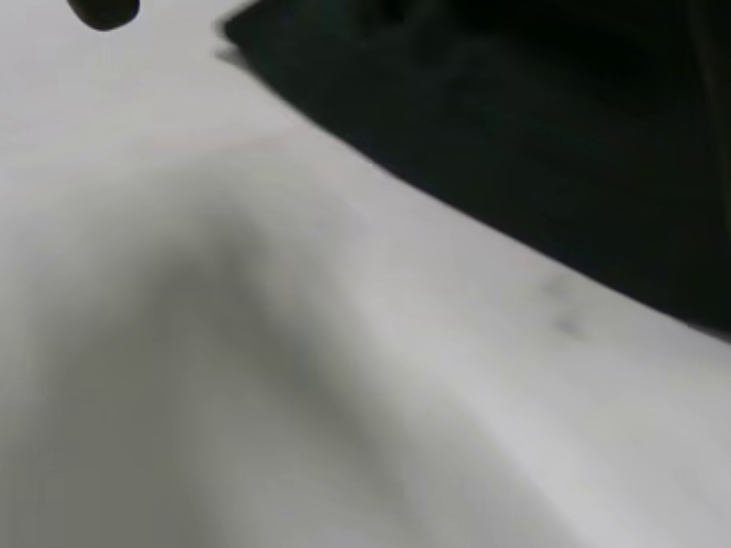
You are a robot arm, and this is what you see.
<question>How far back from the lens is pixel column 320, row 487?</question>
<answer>The depth is 193 millimetres.</answer>
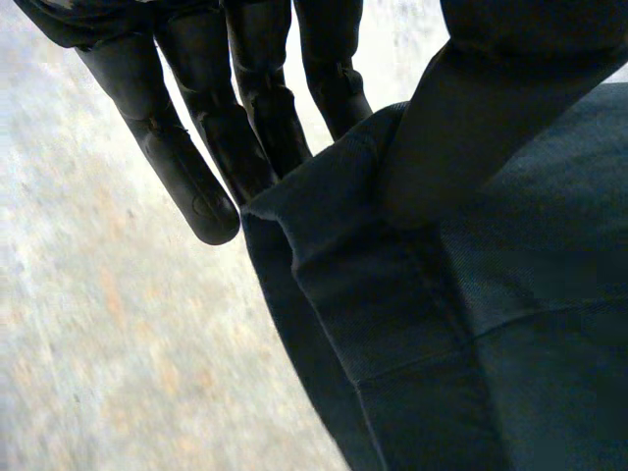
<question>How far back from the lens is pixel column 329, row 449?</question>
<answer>The depth is 691 millimetres.</answer>
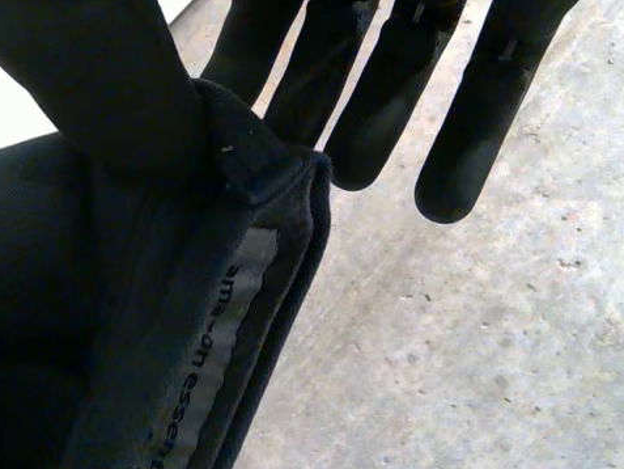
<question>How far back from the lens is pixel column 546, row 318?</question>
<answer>The depth is 645 millimetres.</answer>
